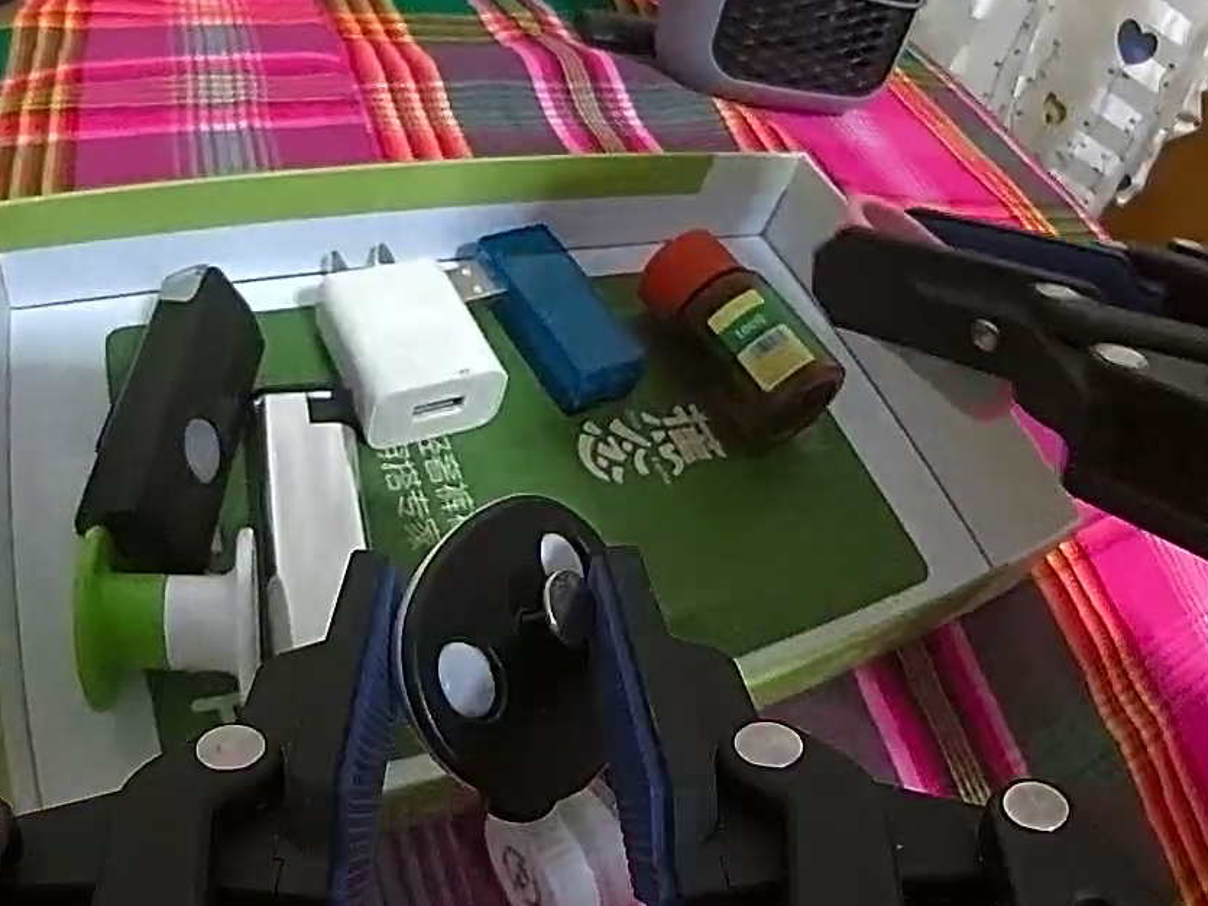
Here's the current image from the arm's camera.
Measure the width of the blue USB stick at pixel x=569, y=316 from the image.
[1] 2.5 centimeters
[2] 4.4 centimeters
[1]
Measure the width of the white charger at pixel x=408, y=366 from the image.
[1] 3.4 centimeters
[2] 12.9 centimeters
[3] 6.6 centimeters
[1]
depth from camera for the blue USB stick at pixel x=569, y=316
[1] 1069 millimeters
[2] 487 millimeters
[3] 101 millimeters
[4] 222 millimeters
[4]
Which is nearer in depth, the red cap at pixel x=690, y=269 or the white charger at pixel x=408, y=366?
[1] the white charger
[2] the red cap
[1]
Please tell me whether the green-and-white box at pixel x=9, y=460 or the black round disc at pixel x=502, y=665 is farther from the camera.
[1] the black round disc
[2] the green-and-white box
[2]
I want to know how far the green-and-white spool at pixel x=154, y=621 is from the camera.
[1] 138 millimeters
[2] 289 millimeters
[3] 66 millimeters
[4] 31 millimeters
[1]
